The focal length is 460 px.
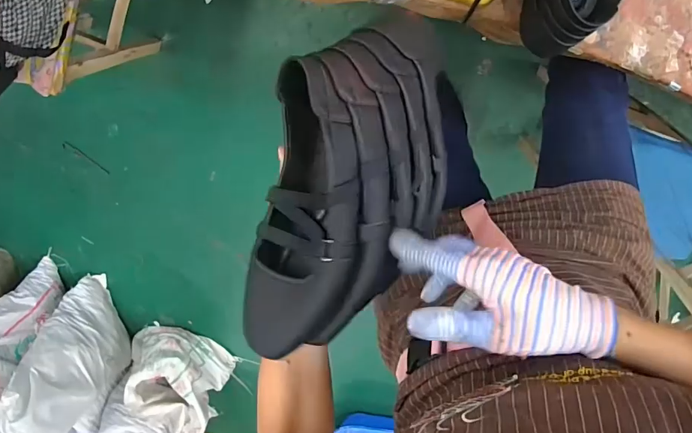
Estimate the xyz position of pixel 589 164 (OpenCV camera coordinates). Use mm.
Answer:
(331, -70, 565)

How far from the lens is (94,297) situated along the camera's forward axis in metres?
1.603

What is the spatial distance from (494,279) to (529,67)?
42.00 inches

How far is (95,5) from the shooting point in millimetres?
1135

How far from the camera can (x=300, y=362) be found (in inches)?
15.74

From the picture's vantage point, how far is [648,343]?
0.838ft

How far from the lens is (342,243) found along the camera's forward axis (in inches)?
12.95

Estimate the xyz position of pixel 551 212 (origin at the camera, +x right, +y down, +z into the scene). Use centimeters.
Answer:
(24.4, -0.4, 51.1)

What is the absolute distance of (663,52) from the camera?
1.582 ft

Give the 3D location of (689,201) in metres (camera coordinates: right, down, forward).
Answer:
(0.666, -0.025, 0.718)

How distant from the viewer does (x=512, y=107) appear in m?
1.229

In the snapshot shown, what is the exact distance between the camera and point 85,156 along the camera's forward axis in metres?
1.405

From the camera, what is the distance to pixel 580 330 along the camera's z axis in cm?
26.5

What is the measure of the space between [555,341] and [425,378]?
15.1cm

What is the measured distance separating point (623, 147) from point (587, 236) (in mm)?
205

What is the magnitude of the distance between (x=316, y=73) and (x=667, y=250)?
31.90 inches
